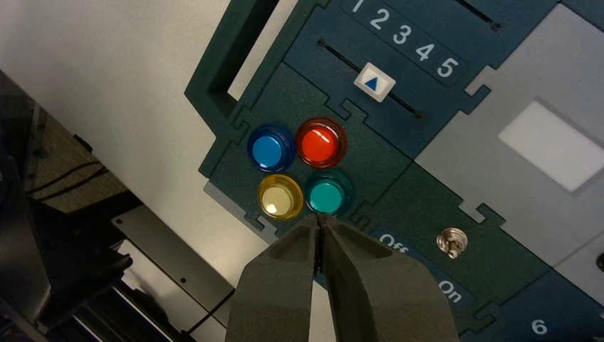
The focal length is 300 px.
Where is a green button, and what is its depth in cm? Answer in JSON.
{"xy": [325, 192], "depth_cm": 19.0}
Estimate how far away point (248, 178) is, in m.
0.211
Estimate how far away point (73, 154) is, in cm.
150.9
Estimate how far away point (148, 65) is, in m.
0.309
